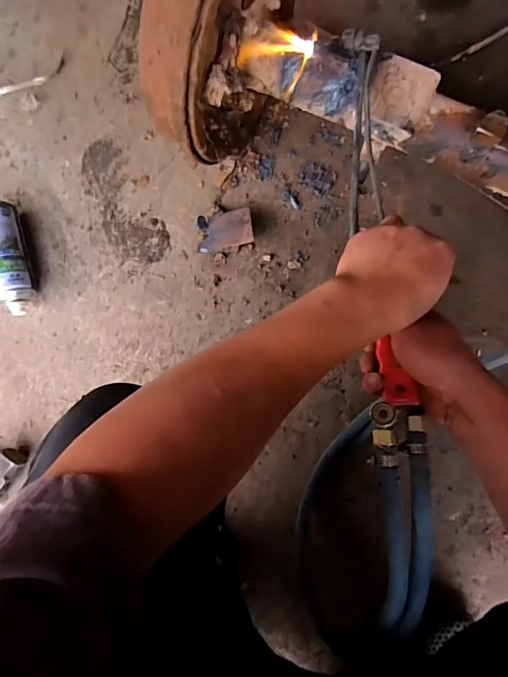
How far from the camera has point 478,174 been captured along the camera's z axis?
0.51 meters

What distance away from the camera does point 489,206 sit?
2.168ft

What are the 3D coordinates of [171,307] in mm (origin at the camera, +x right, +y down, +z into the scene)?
(-138, -53, 701)

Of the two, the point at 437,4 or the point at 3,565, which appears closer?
the point at 3,565

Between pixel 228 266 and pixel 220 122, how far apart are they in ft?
0.72

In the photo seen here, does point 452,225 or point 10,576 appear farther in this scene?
point 452,225

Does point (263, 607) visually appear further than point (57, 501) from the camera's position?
Yes

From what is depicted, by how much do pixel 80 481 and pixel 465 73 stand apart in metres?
0.81

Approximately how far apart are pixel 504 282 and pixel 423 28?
0.46 m

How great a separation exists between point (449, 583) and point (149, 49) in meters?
0.82

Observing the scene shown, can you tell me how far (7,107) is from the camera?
0.74m

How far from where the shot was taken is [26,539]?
0.675ft

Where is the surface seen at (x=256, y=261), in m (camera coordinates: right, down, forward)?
(0.006, -0.130, 0.691)

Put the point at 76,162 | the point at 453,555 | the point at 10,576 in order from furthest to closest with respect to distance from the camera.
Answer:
1. the point at 76,162
2. the point at 453,555
3. the point at 10,576

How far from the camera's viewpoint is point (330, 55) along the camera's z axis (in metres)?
0.50

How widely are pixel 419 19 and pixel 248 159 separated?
38.1 cm

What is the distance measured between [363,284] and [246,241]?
38.1cm

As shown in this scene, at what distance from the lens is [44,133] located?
73.1cm

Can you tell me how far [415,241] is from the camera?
0.34 meters

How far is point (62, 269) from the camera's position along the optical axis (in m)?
0.72

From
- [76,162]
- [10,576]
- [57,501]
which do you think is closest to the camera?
[10,576]

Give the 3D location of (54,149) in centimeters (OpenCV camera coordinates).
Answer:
(-35.1, -33.4, 72.9)

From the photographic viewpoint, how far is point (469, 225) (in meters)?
0.66
